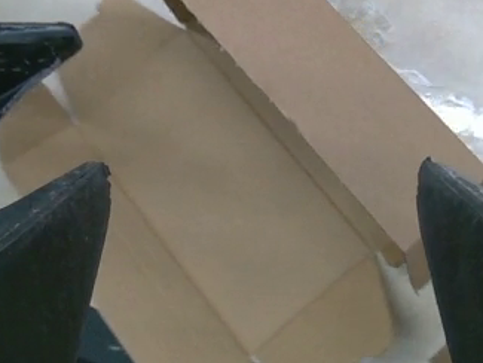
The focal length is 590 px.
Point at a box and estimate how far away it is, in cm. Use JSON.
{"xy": [262, 143], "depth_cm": 33.9}
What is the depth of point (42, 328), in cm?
10.8
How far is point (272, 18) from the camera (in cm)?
24.8
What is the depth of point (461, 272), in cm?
11.8
